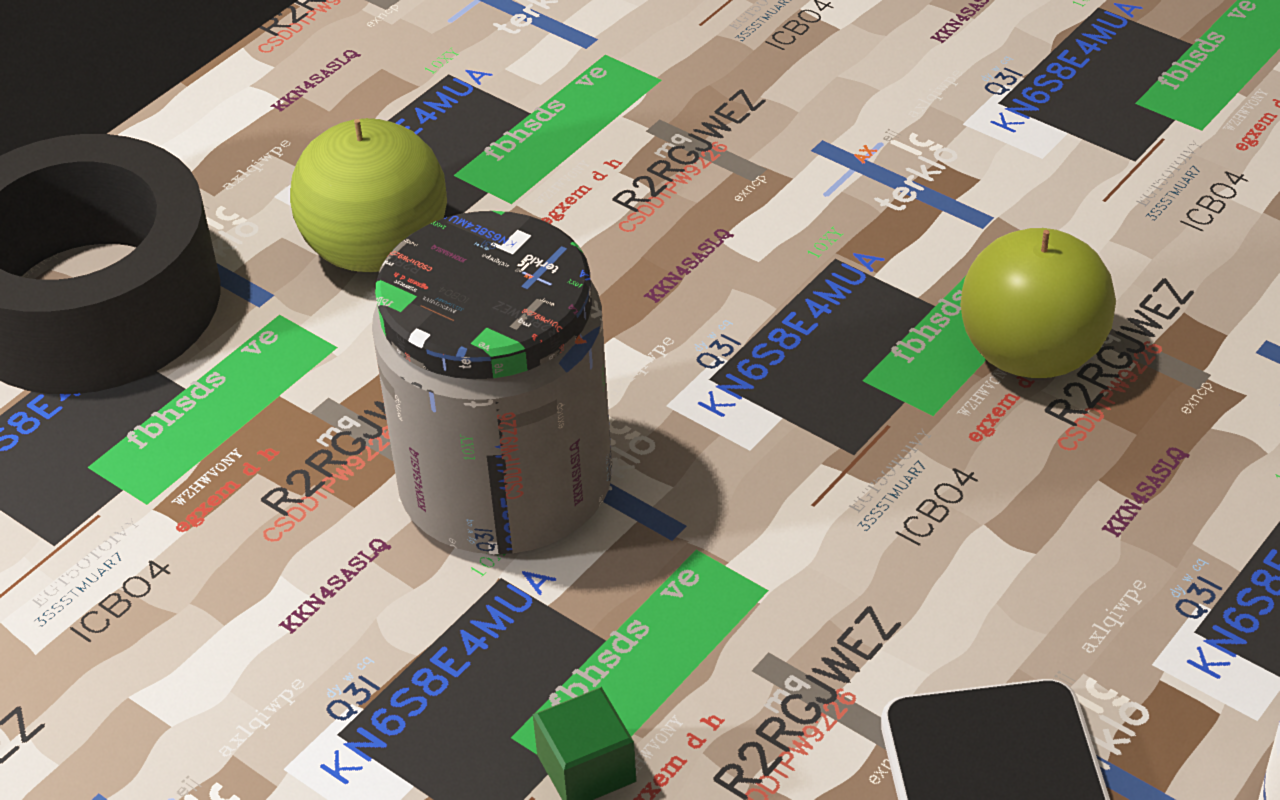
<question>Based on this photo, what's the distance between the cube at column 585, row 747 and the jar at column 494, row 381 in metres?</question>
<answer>From the cube at column 585, row 747 to the jar at column 494, row 381 it is 0.135 m.</answer>
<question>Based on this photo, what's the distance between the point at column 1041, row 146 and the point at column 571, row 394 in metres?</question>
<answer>From the point at column 1041, row 146 to the point at column 571, row 394 it is 0.321 m.</answer>
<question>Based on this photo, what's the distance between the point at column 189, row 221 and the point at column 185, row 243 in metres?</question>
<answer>From the point at column 189, row 221 to the point at column 185, row 243 it is 0.014 m.</answer>
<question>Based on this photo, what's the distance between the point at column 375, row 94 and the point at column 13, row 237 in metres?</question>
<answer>From the point at column 375, row 94 to the point at column 13, row 237 it is 0.192 m.</answer>
